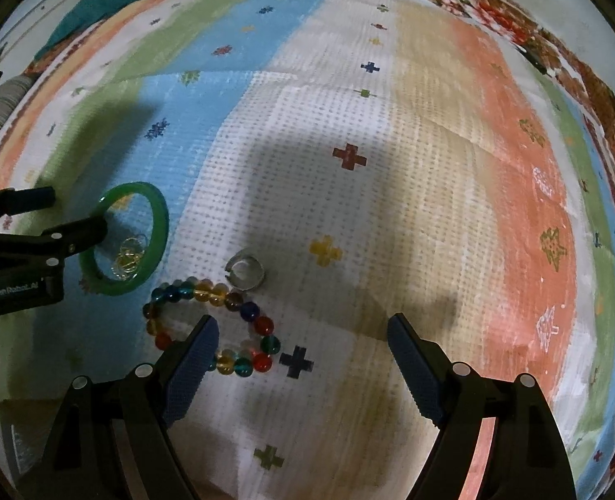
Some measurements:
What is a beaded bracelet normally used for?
Wearing on the wrist
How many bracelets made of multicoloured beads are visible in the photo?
One bracelet
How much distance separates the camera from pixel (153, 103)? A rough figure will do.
16 cm.
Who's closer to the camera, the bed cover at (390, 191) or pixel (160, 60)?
The bed cover at (390, 191).
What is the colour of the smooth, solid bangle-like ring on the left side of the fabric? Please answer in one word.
Green
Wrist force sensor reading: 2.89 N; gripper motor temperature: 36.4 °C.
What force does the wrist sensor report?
The wrist sensor reports a force of 2.89 N.
